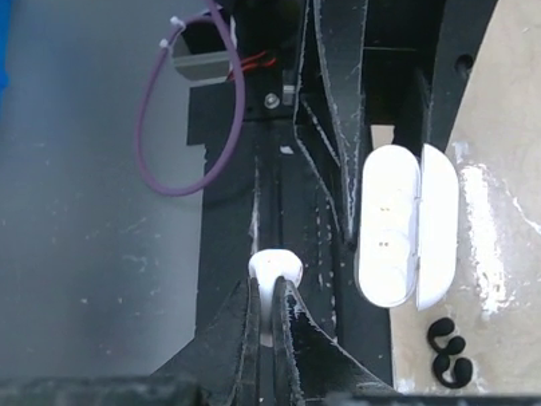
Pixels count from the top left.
(1) When you look at this photo, can you tell me which of the two, the surface at (441, 114) or the surface at (303, 209), is positioned farther away from the camera that took it?
Solution: The surface at (303, 209).
(2) The surface at (114, 134) is how far from the surface at (339, 101)?
Solution: 34.9 cm.
(3) Camera distance of the surface at (394, 373)?
Solution: 37.2 cm.
